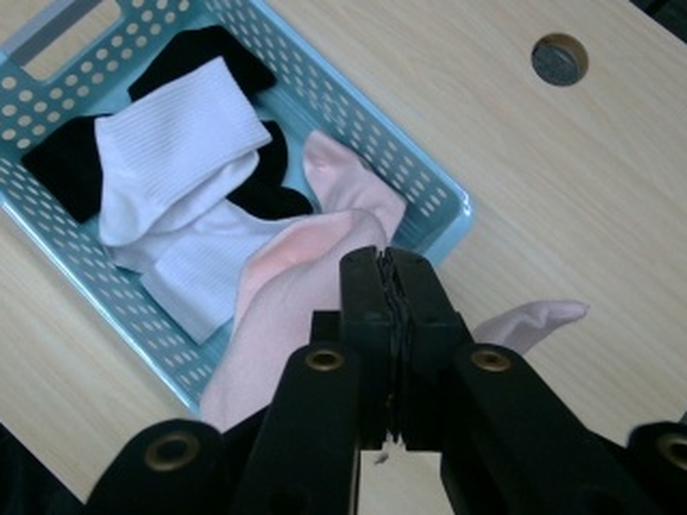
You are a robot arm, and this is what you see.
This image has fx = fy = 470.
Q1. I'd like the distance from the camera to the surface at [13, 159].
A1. 35.0 centimetres

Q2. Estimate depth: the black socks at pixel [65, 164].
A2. 36.0 centimetres

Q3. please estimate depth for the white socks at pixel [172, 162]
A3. 33.4 centimetres

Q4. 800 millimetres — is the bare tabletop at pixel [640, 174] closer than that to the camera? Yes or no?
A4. yes

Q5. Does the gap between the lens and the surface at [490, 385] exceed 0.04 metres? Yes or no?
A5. yes

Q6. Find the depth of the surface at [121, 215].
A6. 32.3 centimetres

